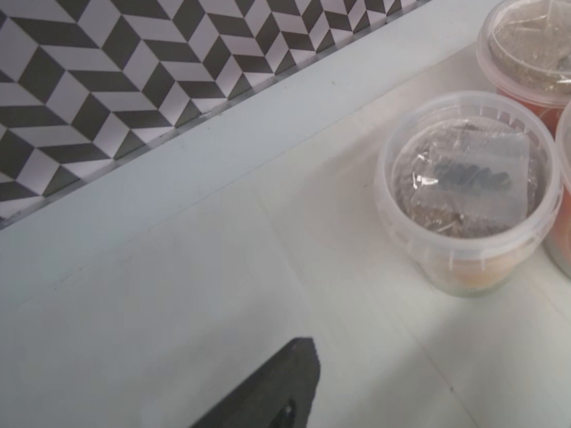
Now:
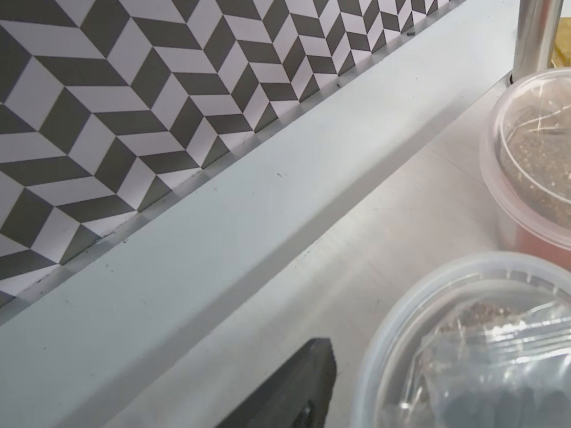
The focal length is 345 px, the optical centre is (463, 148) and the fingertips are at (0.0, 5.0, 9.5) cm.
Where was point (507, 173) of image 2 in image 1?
[494, 54]
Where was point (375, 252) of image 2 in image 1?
[398, 117]
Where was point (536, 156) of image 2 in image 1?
[515, 44]
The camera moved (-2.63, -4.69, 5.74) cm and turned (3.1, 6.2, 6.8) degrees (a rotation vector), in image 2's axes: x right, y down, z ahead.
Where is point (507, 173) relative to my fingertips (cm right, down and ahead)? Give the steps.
In image 1: (494, 54)
Lens distortion: small, but non-square pixels can throw off triangulation
Estimated depth: about 13.1 cm
Right of the camera = (x - centre x) * depth / focal length = (507 - 463) * 13.1 / 345 = 1.7 cm
Down from the camera = (y - centre y) * depth / focal length = (173 - 148) * 13.1 / 345 = 0.9 cm
From the fingertips = (right, down, depth) - fingertips = (1.7, 0.9, 13.1) - (0.0, 5.0, 9.5) = (1.7, -4.1, 3.6) cm
Would the fingertips close on that exact spot? no
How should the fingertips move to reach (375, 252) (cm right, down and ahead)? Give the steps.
In image 1: (398, 117)
Lens distortion: small, but non-square pixels can throw off triangulation
Estimated depth: about 17.2 cm
Right of the camera: about -4.4 cm
Down from the camera: about 4.9 cm
From the fingertips = (right, down, depth) - fingertips = (-4.4, 4.9, 17.2) - (0.0, 5.0, 9.5) = (-4.4, -0.1, 7.7) cm
Would the fingertips close on that exact spot? no
